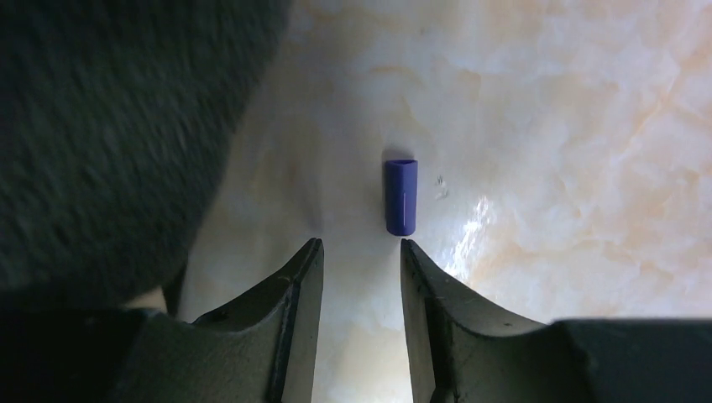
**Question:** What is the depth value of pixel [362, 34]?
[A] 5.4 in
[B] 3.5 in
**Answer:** A

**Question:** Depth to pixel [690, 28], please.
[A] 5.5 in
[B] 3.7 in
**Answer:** A

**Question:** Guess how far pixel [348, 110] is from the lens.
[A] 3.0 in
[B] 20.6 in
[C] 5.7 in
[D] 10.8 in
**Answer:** C

